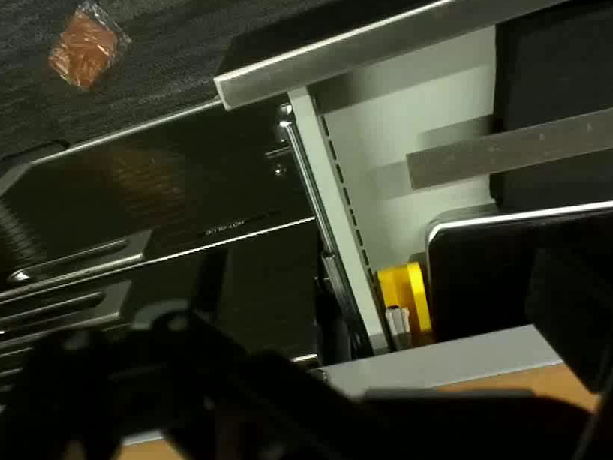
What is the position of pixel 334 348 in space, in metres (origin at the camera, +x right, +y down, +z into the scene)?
(0.020, 0.085, 0.394)

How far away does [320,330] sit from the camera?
398 millimetres

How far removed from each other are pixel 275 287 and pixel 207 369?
359 millimetres

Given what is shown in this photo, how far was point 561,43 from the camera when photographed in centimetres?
30.6

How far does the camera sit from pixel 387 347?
378 mm

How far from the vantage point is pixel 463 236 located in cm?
37.8

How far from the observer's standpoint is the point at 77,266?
1.951ft

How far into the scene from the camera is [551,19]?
0.985ft

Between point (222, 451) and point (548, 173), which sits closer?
point (222, 451)

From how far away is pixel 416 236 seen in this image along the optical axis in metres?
0.389

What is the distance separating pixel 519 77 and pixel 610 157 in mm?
83

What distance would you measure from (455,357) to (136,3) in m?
0.845

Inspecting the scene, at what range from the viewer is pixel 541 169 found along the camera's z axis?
348 millimetres

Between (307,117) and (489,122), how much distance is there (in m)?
0.122

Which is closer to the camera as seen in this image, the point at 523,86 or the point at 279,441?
the point at 279,441

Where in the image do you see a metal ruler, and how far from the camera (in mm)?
(587,134), 326 mm

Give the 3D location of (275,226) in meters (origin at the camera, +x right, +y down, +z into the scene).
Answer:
(-0.030, -0.003, 0.535)

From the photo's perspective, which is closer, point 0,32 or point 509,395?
point 509,395
